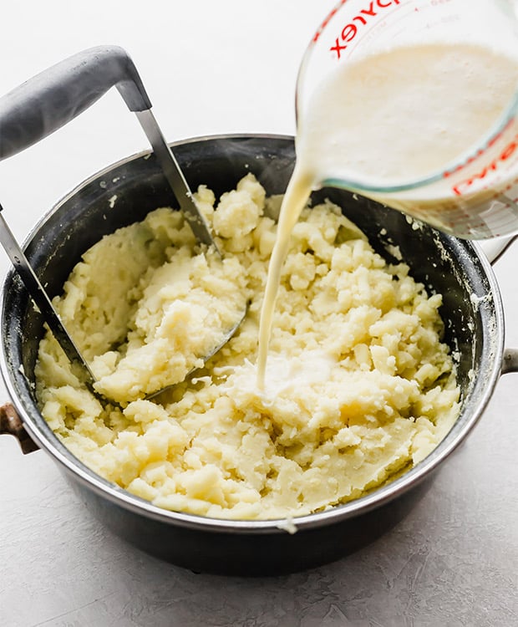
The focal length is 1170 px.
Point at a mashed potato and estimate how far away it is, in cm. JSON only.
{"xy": [220, 412], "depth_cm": 59.6}
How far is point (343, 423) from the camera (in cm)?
58.6
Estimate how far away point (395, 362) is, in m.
0.608
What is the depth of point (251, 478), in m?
0.573
